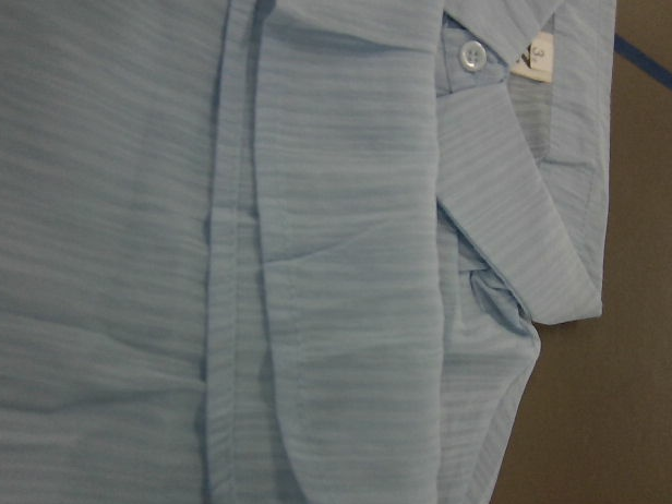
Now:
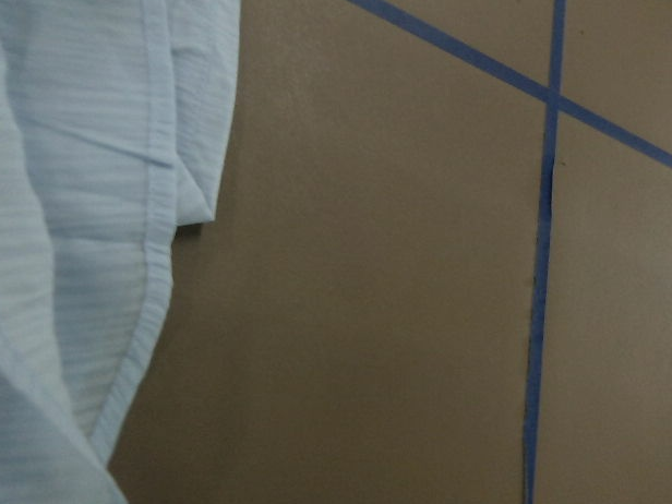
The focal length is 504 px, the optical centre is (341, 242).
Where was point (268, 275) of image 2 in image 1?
[638, 355]
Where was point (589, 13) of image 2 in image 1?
out of view
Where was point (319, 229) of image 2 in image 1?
[667, 315]
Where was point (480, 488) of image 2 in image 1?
out of view
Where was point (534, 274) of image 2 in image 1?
out of view
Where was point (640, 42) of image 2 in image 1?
out of view
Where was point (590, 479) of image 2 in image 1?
out of view
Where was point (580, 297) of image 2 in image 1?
out of view
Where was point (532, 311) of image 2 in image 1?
out of view
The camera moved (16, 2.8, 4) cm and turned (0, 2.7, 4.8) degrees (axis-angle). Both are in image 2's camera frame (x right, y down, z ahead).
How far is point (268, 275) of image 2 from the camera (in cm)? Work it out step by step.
Same point in image 1: (638, 355)
Lens distortion: small
Corrected for the turn = (638, 355) rotated by (0, -2.7, -4.8) degrees = (615, 328)
Shift in x = 615 − 268 = 347 px
Pixels from centre = 615 − 341 = 274 px
Depth = (focal length × move right − pixels from centre × move ahead) / shift = (504 × 16 − 274 × 4) / 347 = (8064 − 1096) / 347 = 6968 / 347 = 20.1 cm
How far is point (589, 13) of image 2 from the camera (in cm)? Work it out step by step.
Same point in image 1: out of view, so can't triangulate
Estimated depth ≈ 32.9 cm
